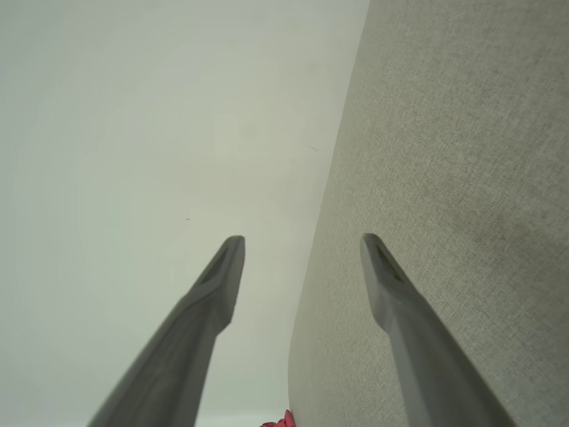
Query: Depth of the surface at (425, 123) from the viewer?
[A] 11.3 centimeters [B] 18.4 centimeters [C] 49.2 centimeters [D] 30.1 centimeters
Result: [B]
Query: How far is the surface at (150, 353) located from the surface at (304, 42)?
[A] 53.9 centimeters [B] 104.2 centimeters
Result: [A]
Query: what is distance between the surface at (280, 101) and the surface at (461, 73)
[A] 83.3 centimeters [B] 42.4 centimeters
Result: [B]
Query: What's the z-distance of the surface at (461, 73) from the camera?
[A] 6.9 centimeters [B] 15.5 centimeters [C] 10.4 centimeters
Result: [B]
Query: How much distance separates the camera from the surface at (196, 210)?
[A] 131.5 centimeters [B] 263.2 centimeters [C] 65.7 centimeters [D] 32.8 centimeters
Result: [C]
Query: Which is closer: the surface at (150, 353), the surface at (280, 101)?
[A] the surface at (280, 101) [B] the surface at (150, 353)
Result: [B]
